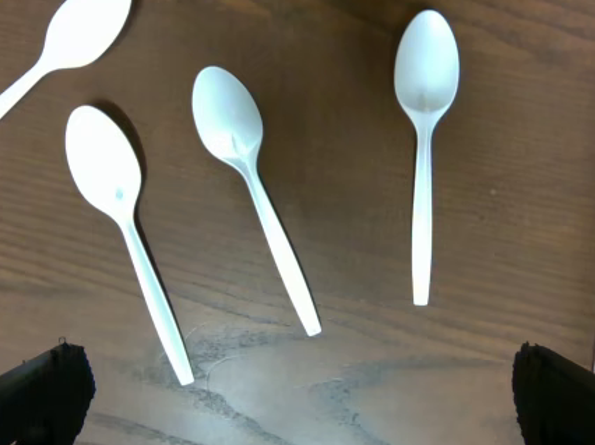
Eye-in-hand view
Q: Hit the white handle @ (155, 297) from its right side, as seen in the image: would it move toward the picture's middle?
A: no
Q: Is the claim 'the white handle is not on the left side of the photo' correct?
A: no
